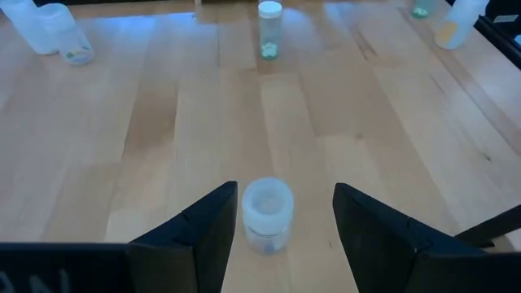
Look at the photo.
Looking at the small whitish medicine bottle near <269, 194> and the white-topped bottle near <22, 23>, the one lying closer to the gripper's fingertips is the small whitish medicine bottle.
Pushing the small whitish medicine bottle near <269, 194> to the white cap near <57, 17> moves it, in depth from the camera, farther
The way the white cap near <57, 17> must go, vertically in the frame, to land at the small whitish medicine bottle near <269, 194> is down.
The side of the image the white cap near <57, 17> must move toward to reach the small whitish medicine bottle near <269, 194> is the right.
